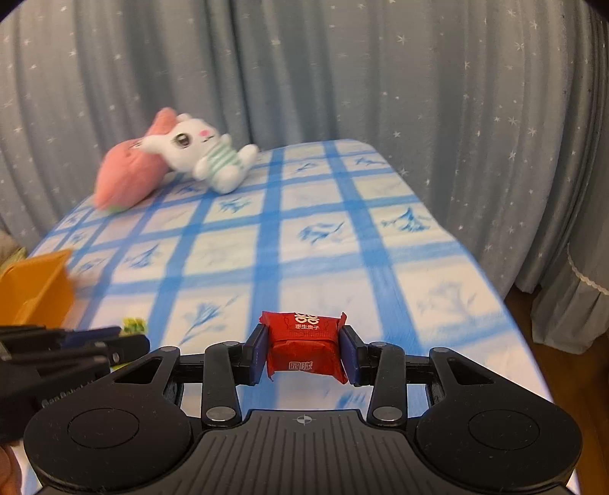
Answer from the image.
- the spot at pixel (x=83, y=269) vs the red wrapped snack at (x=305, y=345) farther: spot at pixel (x=83, y=269)
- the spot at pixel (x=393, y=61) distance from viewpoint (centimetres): 54
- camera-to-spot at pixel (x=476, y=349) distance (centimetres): 19
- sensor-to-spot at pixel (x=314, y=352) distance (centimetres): 13
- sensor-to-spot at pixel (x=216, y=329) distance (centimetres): 25
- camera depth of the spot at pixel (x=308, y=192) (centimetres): 42
